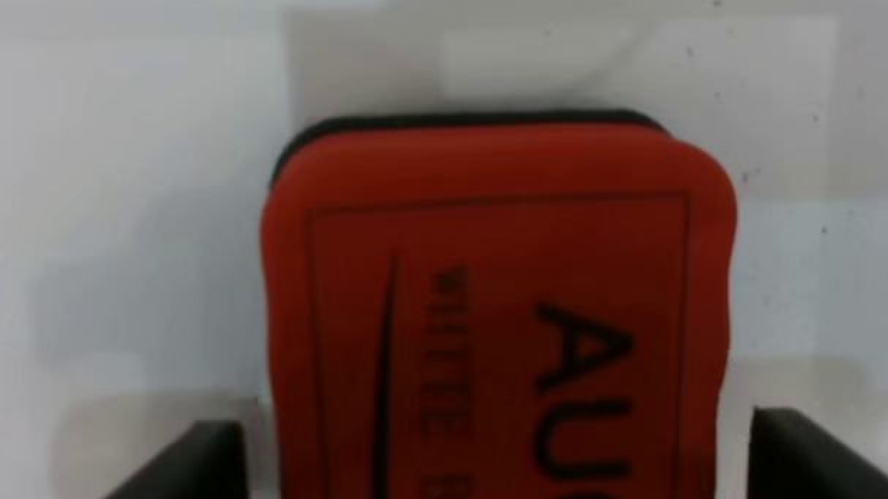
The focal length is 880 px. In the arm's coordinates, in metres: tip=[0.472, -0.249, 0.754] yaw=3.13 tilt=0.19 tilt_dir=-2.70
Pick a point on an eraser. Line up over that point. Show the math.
Eraser: pixel (498, 350)
Spot straight below the gripper: (499, 465)
Offset right in the picture ≈ 0.000 m
Offset up in the picture ≈ 0.017 m
Picture right, in the arm's axes = (cos(yaw), sin(yaw)) = (cos(3.13), sin(3.13)) = (-1.000, 0.012)
Picture up, in the arm's axes = (-sin(yaw), cos(yaw)) = (-0.012, -1.000)
Move = offset right × picture right + offset up × picture up = 0.000 × (-1.000, 0.012) + 0.017 × (-0.012, -1.000) = (0.000, -0.017) m
Target = tip + move = (0.472, -0.249) + (0.000, -0.017) = (0.472, -0.266) m
Distance to move = √(0.000² + (-0.017)²) = 0.017 m
Lined up before moving (within 0.02 m)? 0.017 < 0.02, so yes
